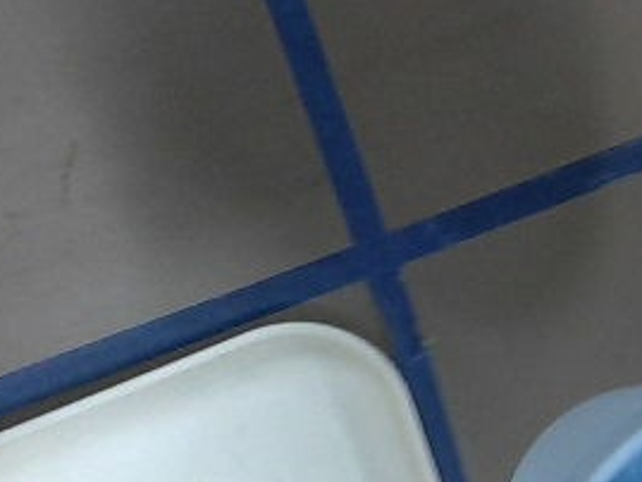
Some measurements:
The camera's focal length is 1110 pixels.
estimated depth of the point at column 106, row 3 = 29.2 cm
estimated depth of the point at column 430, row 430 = 31.6 cm
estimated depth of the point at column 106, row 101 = 29.5 cm
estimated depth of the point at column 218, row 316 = 30.5 cm
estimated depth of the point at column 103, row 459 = 30.4 cm
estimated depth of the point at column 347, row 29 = 29.9 cm
